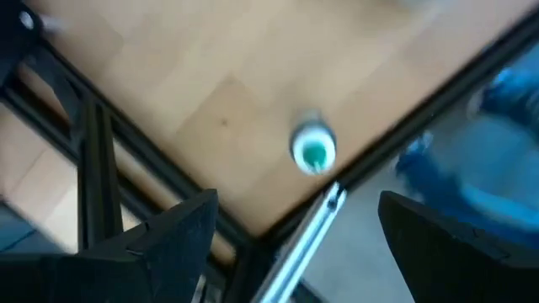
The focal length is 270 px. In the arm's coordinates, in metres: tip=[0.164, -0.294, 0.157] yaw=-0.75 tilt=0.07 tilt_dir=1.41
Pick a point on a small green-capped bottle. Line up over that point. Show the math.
Small green-capped bottle: pixel (313, 151)
Spot straight below the gripper: (292, 150)
Offset right in the picture ≈ 0.013 m
Offset up in the picture ≈ 0.000 m
Picture right, in the arm's axes = (cos(yaw), sin(yaw)) = (cos(-0.75), sin(-0.75)) = (0.732, -0.682)
Picture up, in the arm's axes = (-sin(yaw), cos(yaw)) = (0.682, 0.732)
Move = offset right * picture right + offset up * picture up = 0.013 * (0.732, -0.682) + 0.000 * (0.682, 0.732) = (0.010, -0.009) m
Goal = tip + move = (0.164, -0.294) + (0.010, -0.009) = (0.174, -0.303) m
Distance to move = sqrt(0.010^2 + (-0.009)^2) = 0.013 m
Lined up already (within 0.02 m)? 0.013 < 0.02, so yes
